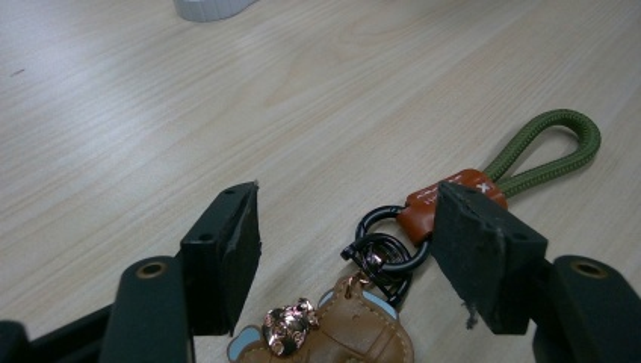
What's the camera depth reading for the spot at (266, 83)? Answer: 19.1 cm
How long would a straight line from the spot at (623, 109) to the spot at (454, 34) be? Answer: 10.2 cm
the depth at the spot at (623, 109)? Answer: 16.4 cm
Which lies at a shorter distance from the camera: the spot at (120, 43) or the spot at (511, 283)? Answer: the spot at (511, 283)
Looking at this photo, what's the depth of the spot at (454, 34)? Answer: 21.4 cm
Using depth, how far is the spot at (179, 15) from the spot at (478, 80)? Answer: 22.1 cm
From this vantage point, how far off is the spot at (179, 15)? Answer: 25.1 cm
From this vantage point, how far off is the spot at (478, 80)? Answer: 18.3 cm
